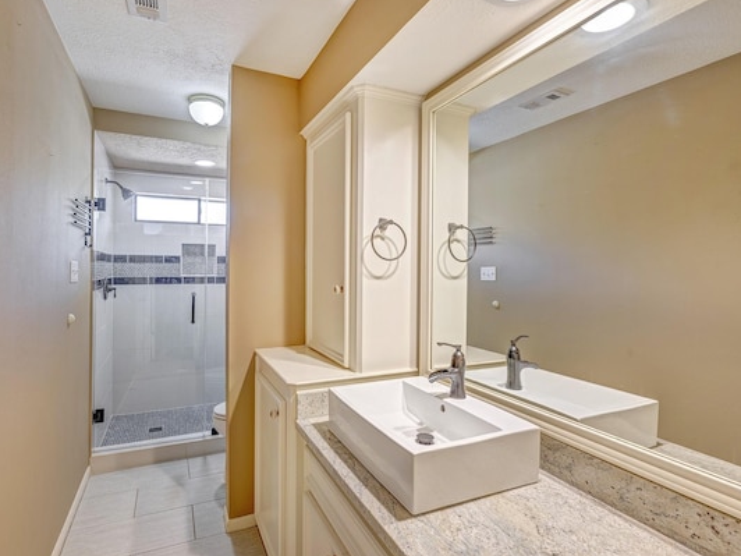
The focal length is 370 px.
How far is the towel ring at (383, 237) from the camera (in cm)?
166.0
